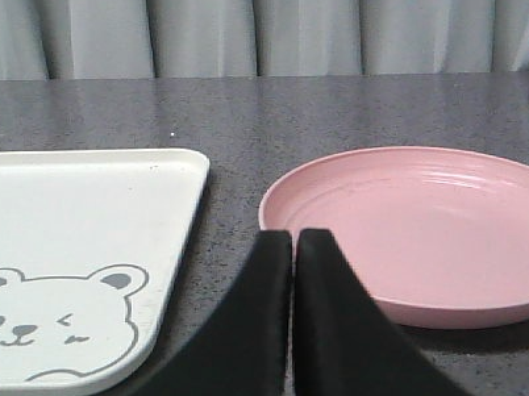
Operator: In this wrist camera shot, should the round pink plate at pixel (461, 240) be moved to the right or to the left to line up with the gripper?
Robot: left
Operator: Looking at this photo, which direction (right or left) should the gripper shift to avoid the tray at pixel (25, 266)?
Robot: right
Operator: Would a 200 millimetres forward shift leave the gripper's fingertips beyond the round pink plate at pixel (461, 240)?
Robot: no
